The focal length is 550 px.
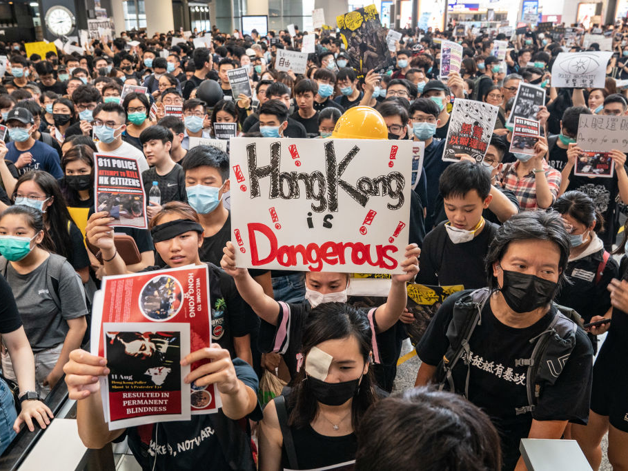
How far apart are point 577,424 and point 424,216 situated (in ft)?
6.85

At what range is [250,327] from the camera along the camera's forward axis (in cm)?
272

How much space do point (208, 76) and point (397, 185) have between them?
8267 mm

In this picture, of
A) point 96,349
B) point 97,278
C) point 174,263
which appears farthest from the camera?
point 97,278

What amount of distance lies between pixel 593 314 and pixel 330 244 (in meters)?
1.89

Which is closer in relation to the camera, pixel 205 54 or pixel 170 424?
pixel 170 424

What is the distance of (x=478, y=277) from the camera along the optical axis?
3.04m

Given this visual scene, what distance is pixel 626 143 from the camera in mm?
4566

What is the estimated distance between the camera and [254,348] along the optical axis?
2922 millimetres

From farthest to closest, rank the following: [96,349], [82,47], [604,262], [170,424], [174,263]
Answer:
[82,47]
[604,262]
[174,263]
[170,424]
[96,349]

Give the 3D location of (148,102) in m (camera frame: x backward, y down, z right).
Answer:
(-6.17, -1.48, -1.85)

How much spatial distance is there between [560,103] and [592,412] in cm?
637

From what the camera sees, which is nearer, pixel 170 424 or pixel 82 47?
pixel 170 424

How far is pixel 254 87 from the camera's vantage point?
35.3ft

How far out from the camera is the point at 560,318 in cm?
209

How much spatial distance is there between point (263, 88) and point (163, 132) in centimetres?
348

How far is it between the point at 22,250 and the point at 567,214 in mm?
3128

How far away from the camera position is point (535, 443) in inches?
51.4

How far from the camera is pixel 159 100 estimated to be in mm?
8070

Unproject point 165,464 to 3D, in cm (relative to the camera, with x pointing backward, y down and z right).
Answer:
(-199, 82, -54)

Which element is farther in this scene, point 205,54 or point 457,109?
point 205,54

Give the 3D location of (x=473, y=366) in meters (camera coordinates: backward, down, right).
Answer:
(-2.15, 0.51, 0.62)

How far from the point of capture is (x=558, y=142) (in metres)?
5.30
